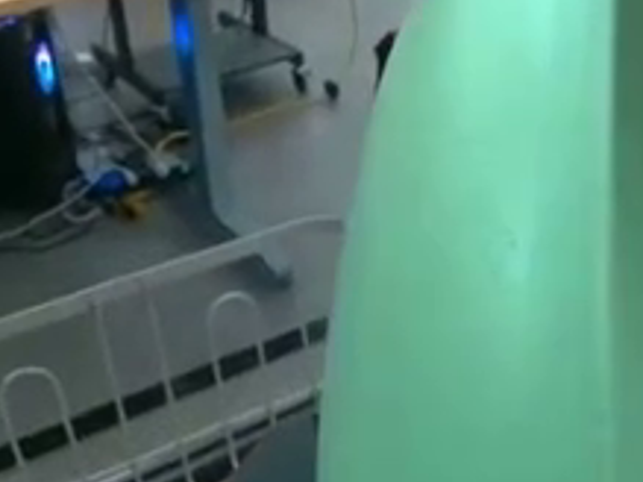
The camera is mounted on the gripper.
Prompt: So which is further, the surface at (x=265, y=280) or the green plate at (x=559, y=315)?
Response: surface at (x=265, y=280)

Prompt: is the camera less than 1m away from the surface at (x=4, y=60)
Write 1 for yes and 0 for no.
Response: 0

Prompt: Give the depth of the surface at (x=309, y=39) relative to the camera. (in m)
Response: 3.64

